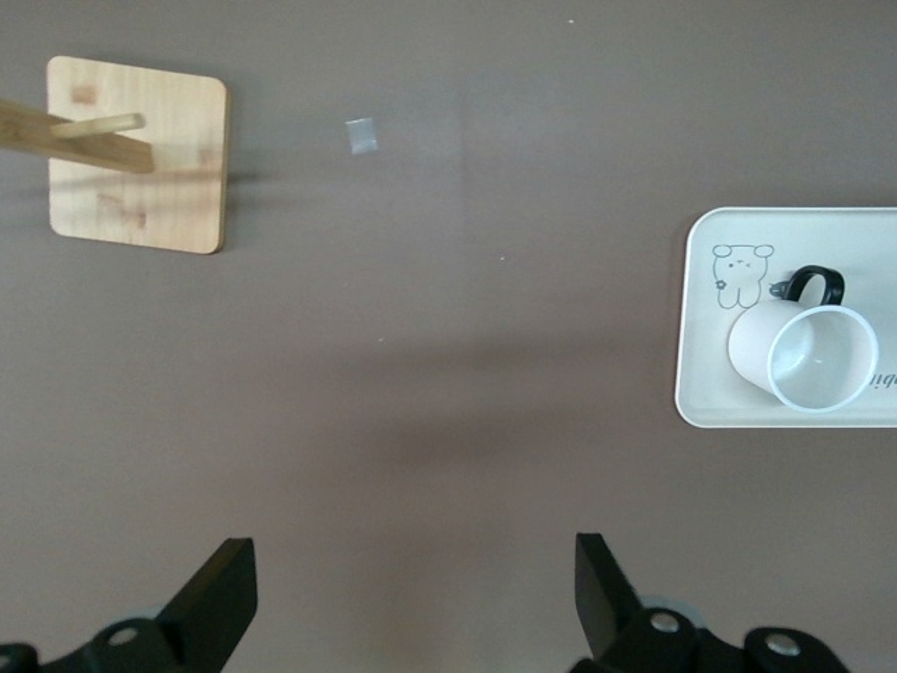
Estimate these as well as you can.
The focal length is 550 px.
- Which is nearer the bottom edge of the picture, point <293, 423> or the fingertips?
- the fingertips
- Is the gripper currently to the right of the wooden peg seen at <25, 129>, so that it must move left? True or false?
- true
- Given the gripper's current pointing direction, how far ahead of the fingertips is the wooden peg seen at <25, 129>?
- 20.2 centimeters
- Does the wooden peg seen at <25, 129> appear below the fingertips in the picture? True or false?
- false
